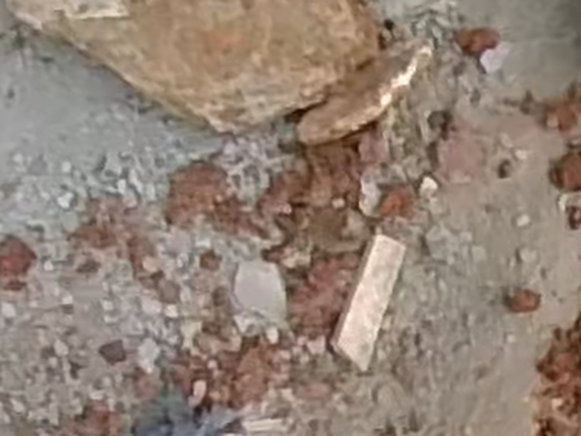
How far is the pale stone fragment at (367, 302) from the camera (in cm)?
80.5
